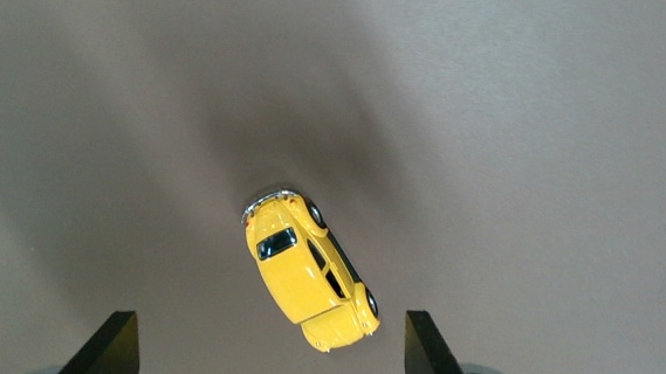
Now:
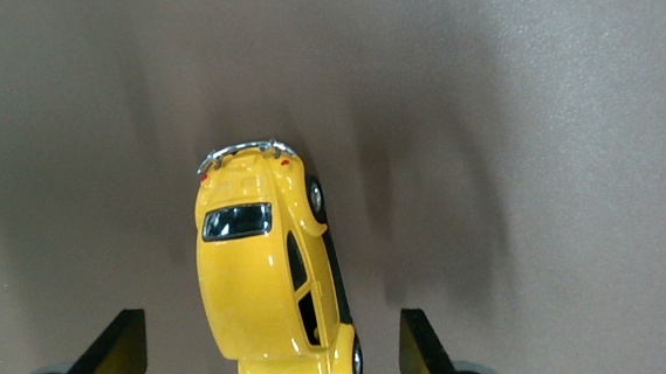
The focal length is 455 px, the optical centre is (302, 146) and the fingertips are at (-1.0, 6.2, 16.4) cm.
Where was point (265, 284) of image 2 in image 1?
[303, 274]
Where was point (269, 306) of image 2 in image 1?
[310, 286]
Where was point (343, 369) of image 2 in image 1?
[364, 308]
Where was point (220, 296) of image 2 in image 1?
[280, 289]
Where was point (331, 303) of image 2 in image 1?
[345, 272]
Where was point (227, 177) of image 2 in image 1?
[260, 220]
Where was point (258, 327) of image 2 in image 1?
[307, 300]
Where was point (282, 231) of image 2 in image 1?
[303, 240]
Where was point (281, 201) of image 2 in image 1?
[297, 223]
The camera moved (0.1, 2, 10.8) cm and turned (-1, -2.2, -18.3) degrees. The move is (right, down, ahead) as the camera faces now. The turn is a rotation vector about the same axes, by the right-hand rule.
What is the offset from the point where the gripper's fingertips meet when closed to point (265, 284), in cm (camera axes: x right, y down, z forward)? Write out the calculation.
In image 1: (303, 274)
Lens distortion: small
Without the rotation = (303, 274) rotated by (1, 2.2, 18.3) degrees = (281, 262)
Disparity in y = 262 - 284 = -22 px
Pixels from centre = 262 - 146 = 116 px
Depth = (focal length * move down - pixels from centre * move ahead) / disparity = (455 * 2 - 116 * 10.8) / (-22) = (910 - 1252.8) / (-22) = -342.8 / (-22) = 15.6 cm
Right of the camera = (x - centre x) * depth / focal length = (265 - 302) * 15.6 / 455 = -1.3 cm
Down from the camera = (y - centre y) * depth / focal length = (284 - 146) * 15.6 / 455 = 4.7 cm
From the fingertips = (right, down, depth) - fingertips = (-1.3, 4.7, 15.6) - (-1.0, 6.2, 16.4) = (-0.3, -1.5, -0.8) cm
Between the fingers? maybe
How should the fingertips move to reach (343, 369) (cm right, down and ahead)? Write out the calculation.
In image 1: (364, 308)
Lens distortion: small
Without the rotation = (364, 308) rotated by (1, 2.2, 18.3) degrees = (328, 314)
Disparity in y = 314 - 369 = -55 px
Pixels from centre = 314 - 146 = 168 px
Depth = (focal length * move down - pixels from centre * move ahead) / disparity = (455 * 2 - 168 * 10.8) / (-55) = (910 - 1814.4) / (-55) = -904.4 / (-55) = 16.4 cm
Right of the camera = (x - centre x) * depth / focal length = (343 - 302) * 16.4 / 455 = 1.5 cm
Down from the camera = (y - centre y) * depth / focal length = (369 - 146) * 16.4 / 455 = 8.0 cm
From the fingertips = (right, down, depth) - fingertips = (1.5, 8.0, 16.4) - (-1.0, 6.2, 16.4) = (2.5, 1.8, 0.0) cm
Between the fingers? no
